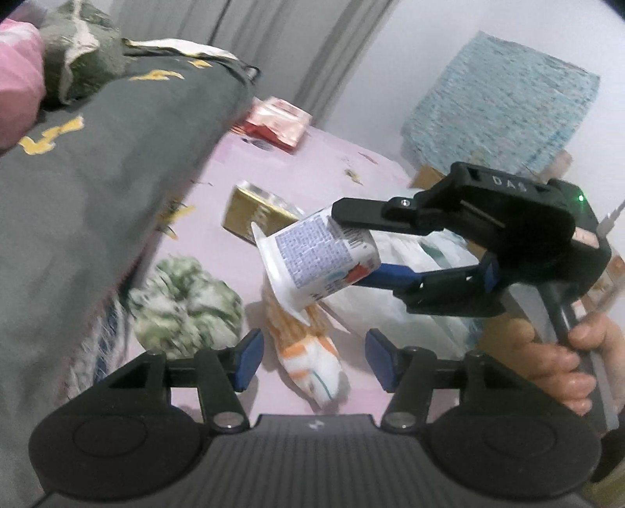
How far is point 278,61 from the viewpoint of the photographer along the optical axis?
1.826 metres

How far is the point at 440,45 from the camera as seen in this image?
1.510m

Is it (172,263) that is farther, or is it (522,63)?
(522,63)

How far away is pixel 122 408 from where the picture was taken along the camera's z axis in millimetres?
56

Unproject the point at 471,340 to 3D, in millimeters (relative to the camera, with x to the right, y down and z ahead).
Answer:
(159, 73, 261)

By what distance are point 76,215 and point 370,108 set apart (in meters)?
2.198

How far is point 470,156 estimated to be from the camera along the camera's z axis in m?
1.325

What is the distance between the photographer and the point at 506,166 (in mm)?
1111

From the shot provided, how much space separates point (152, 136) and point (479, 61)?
205.9 centimetres

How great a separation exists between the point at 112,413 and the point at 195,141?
12.81 inches

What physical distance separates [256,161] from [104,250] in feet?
1.061

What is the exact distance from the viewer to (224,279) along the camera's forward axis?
251 millimetres

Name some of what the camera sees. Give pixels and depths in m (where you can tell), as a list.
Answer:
- white plastic bag (397, 318): 0.257 m
- orange-and-white striped cloth (309, 352): 0.201 m
- grey blanket (78, 195): 0.146 m
- green-and-white scrunchie (184, 309)
- red-and-white packet (277, 123): 0.490 m
- gold box (254, 211): 0.276 m

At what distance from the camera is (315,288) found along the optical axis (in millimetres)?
170

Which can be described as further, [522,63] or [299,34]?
[299,34]

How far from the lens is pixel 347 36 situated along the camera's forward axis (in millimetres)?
1684

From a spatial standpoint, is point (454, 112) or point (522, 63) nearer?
point (522, 63)

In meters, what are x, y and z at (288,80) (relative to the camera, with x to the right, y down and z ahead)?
(-0.205, -1.467, 1.939)
